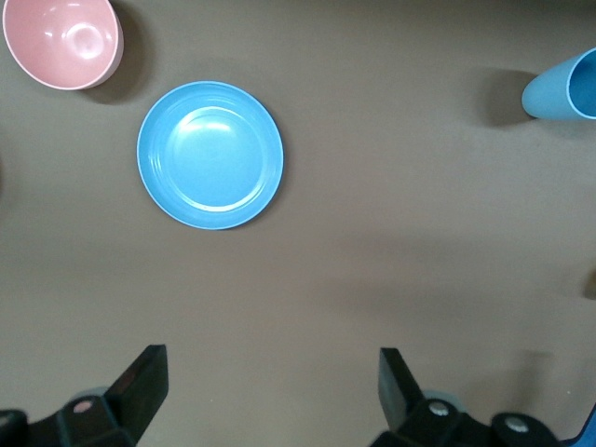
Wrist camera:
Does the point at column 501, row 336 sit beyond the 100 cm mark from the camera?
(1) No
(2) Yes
(1) No
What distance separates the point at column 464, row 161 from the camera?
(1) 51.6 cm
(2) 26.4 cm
(1) 51.6 cm
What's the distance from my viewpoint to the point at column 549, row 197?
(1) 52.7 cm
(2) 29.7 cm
(1) 52.7 cm
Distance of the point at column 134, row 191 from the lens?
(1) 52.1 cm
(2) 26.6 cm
(1) 52.1 cm
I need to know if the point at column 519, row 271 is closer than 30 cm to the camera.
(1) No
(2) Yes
(1) No
